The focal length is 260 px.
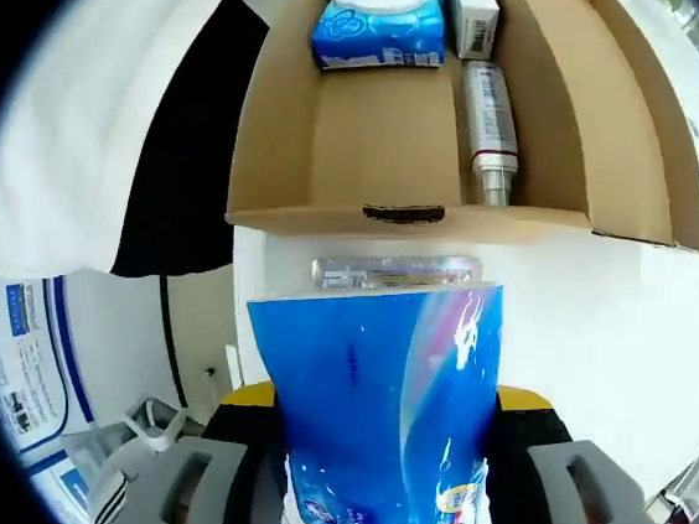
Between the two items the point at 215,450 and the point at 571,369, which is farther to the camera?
the point at 571,369

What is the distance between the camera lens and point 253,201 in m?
0.121

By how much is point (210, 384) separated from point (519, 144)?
158.9 centimetres

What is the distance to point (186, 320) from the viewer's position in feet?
4.041

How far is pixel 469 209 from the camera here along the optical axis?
0.256 feet

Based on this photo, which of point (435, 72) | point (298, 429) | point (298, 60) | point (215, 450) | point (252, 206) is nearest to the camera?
point (215, 450)

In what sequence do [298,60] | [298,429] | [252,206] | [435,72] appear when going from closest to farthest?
1. [298,429]
2. [252,206]
3. [298,60]
4. [435,72]

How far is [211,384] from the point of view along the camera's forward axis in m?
1.198

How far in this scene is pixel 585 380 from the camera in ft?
0.440

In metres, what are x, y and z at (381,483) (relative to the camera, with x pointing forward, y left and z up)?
(0.071, -0.009, -0.082)

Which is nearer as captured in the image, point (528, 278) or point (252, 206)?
point (252, 206)

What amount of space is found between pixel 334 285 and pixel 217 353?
4.198ft

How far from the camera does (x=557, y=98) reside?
0.075 m

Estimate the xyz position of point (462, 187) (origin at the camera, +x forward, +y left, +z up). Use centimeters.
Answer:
(16.1, -7.6, 5.1)

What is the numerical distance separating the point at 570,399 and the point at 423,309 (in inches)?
7.87

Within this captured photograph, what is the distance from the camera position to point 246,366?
0.686 feet

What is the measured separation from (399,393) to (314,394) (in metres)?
0.028

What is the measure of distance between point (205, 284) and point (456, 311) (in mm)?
1358

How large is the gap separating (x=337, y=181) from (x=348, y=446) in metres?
0.164

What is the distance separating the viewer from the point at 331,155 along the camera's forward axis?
185mm

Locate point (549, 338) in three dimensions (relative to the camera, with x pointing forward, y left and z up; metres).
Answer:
(0.146, -0.147, -0.057)

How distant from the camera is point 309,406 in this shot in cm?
7.8
